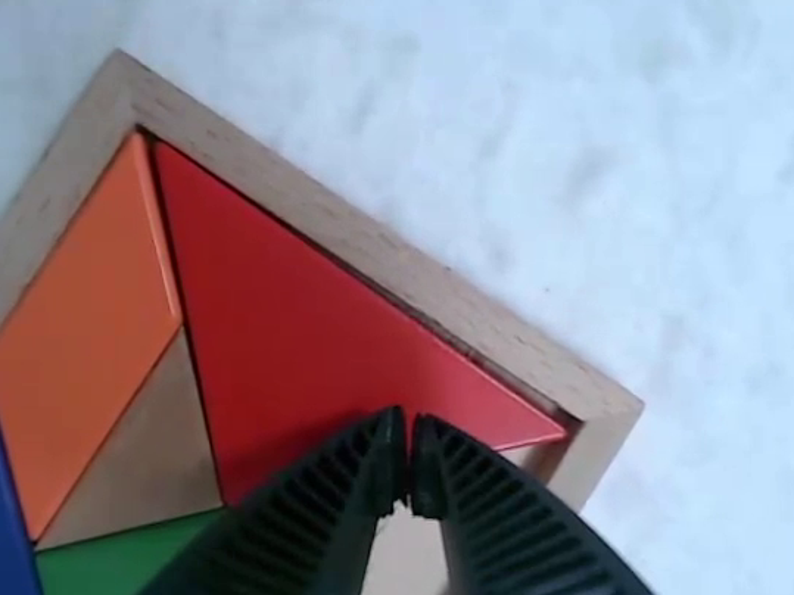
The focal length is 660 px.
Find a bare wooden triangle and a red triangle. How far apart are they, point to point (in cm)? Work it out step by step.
Bare wooden triangle: at (150, 474), depth ≈ 13.0 cm
Red triangle: at (301, 351), depth ≈ 13.2 cm
Difference across the image ≈ 3.8 cm
Depth difference = 13.2 - 13.0 = 0.2 cm
Distance = √(difference across the image² + depth difference²) = √(3.8² + 0.2²) = 3.8 cm
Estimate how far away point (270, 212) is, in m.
0.130
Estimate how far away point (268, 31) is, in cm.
13.1
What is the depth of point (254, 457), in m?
0.133
